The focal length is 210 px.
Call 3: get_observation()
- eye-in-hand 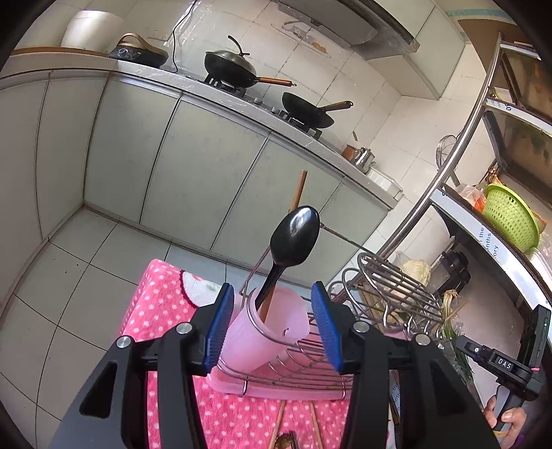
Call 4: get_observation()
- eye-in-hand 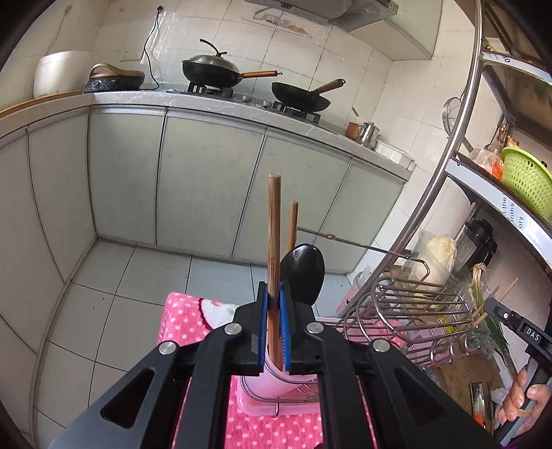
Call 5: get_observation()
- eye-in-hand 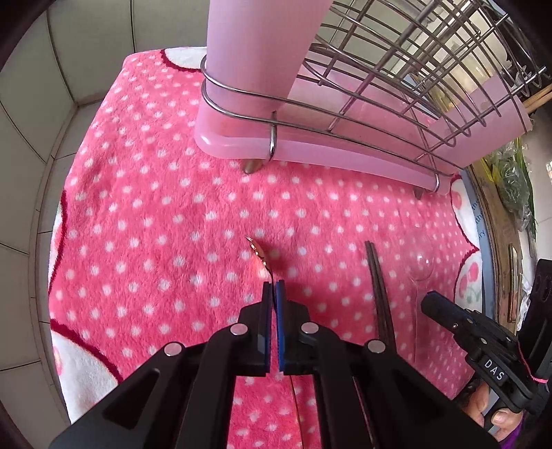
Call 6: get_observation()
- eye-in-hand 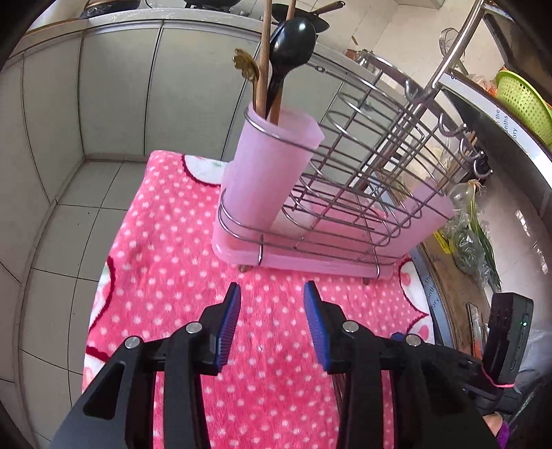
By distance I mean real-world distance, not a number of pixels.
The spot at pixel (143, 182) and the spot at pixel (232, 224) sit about 15.6 centimeters from each other.
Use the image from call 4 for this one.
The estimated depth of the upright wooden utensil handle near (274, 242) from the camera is 10.6 centimeters.
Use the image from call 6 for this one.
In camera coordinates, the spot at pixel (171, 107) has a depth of 71.0 centimeters.
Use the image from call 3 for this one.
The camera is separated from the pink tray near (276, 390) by 23.1 centimeters.
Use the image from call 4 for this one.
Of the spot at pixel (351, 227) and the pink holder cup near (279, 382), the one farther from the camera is the spot at pixel (351, 227).
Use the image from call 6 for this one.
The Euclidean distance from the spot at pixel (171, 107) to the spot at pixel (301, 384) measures 98.8 centimeters.
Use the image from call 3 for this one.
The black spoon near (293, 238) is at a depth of 16.9 centimeters.
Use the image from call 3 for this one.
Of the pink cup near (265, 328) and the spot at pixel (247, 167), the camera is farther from the spot at pixel (247, 167).
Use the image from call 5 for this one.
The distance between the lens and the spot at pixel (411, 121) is 10.8 centimeters.
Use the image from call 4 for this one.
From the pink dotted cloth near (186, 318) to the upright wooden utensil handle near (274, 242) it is 27.2 centimeters.
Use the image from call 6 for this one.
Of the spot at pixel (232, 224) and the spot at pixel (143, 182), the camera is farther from the spot at pixel (143, 182).
